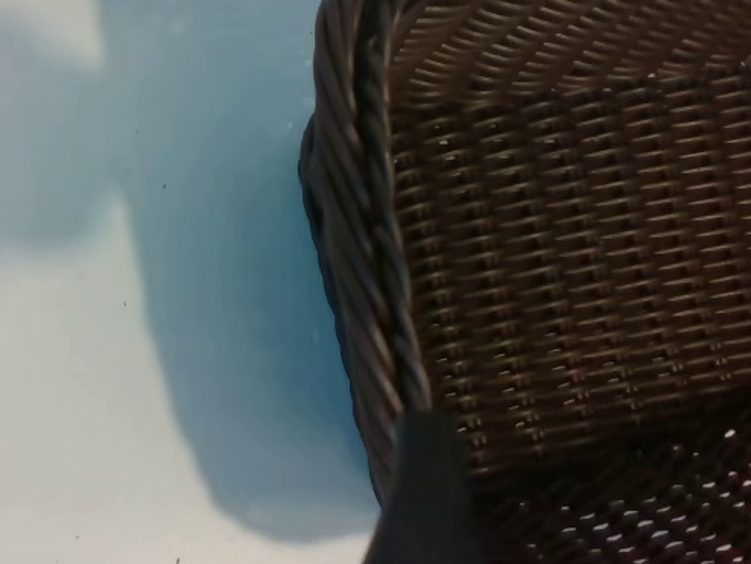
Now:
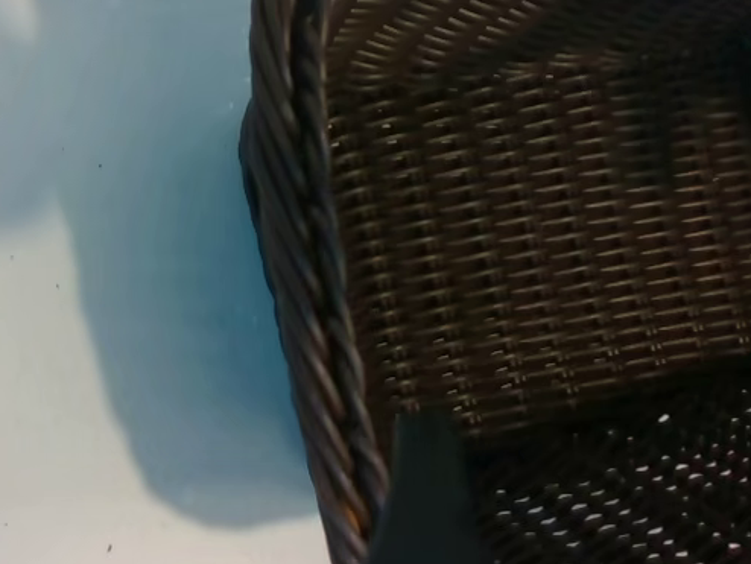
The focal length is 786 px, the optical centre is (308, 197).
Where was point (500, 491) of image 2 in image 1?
[565, 508]
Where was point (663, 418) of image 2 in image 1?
[729, 434]
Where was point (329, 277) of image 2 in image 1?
[394, 295]
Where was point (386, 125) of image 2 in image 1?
[444, 141]
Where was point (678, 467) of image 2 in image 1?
[746, 483]
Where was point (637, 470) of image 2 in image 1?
[704, 486]
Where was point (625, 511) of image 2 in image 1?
[692, 528]
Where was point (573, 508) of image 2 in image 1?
[639, 525]
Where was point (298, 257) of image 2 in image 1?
[364, 276]
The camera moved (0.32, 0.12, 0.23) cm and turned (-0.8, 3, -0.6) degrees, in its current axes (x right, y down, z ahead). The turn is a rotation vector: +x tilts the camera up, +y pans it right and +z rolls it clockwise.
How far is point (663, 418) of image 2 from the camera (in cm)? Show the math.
Same point in image 1: (729, 434)
Lens distortion: small
Without the rotation = (729, 434) rotated by (0.8, -3, 0.6) degrees = (674, 420)
Shift in x = 674 - 663 = 11 px
Pixels from centre = 674 - 308 = 366 px
Depth = (focal length · move right - pixels from centre · move ahead) / shift = (786 · 0.32 - 366 · 0.23) / 11 = (251.52 - 84.18) / 11 = 167.34 / 11 = 15.2 cm
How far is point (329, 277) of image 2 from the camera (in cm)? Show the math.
Same point in image 1: (394, 295)
Lens distortion: small
Without the rotation = (394, 295) rotated by (0.8, -3, 0.6) degrees = (351, 284)
Shift in x = 351 - 329 = 22 px
Pixels from centre = 351 - 308 = 43 px
Depth = (focal length · move right - pixels from centre · move ahead) / shift = (786 · 0.32 - 43 · 0.23) / 22 = (251.52 - 9.89) / 22 = 241.63 / 22 = 11.0 cm
